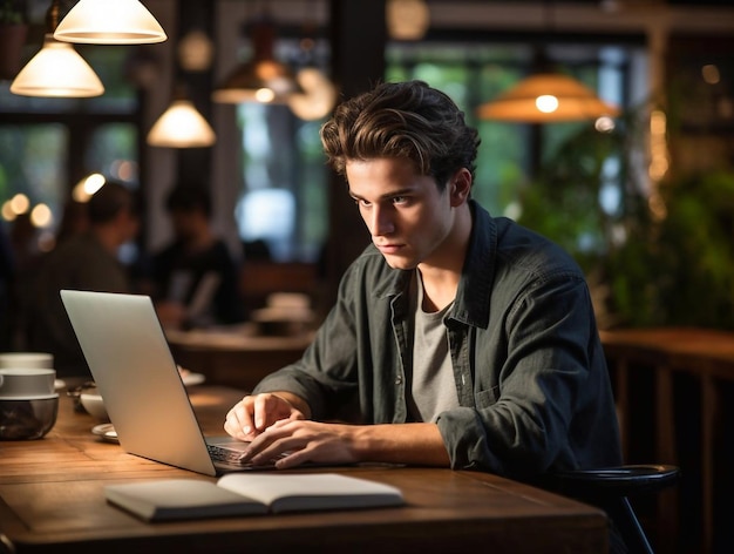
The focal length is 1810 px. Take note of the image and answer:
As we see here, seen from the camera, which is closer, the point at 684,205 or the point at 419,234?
the point at 419,234

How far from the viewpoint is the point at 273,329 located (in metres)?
8.71

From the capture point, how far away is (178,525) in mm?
2460

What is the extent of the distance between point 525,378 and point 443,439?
26 centimetres

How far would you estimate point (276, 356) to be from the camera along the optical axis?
8251mm

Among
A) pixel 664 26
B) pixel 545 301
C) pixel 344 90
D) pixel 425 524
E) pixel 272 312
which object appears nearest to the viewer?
pixel 425 524

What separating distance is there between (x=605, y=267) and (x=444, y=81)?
9300mm

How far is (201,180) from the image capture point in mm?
14838

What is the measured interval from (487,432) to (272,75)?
587 centimetres

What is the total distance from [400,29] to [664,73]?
514cm

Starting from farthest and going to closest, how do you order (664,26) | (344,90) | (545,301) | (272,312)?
(664,26) → (272,312) → (344,90) → (545,301)

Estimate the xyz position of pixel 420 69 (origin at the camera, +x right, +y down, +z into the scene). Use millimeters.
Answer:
(544, -2111, 18511)

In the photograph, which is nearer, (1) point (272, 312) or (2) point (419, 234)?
(2) point (419, 234)

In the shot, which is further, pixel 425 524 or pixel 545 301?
pixel 545 301

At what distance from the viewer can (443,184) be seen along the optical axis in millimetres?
3691

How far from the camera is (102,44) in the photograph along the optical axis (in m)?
4.39

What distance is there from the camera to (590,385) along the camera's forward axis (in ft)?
12.2

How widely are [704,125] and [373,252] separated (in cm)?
1348

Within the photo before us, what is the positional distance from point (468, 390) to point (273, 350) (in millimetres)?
4528

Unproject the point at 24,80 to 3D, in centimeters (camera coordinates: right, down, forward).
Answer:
(-92, -53, 488)

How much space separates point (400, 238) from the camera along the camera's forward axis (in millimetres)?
3569

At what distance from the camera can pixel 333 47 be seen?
838 cm

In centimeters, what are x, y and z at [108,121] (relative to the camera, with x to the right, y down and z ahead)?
(-256, -154, 1795)
